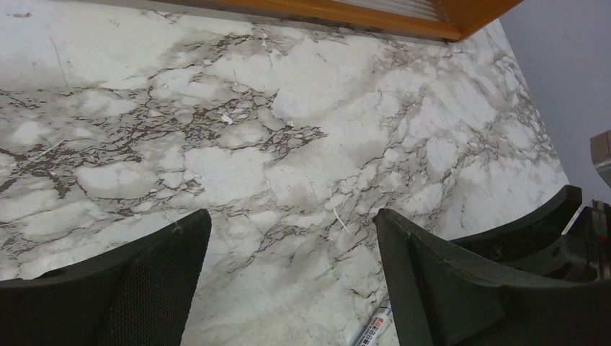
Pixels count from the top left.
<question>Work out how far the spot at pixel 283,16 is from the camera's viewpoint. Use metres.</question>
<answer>roughly 0.293 metres</answer>
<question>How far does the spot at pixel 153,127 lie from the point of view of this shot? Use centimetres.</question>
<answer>roughly 20.0 centimetres</answer>
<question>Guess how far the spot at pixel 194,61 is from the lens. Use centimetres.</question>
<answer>roughly 22.9 centimetres</answer>
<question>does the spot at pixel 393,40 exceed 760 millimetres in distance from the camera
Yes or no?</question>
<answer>no</answer>
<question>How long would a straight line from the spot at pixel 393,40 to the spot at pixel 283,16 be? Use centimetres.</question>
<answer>roughly 16.2 centimetres</answer>
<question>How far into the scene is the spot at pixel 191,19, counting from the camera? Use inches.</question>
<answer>roughly 9.4 inches</answer>
